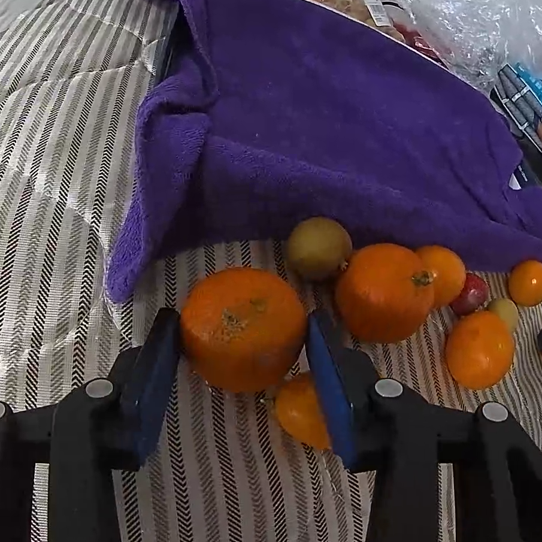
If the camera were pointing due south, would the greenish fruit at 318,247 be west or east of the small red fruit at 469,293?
East.
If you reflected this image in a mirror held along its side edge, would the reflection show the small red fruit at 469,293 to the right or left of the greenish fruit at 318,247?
Left.
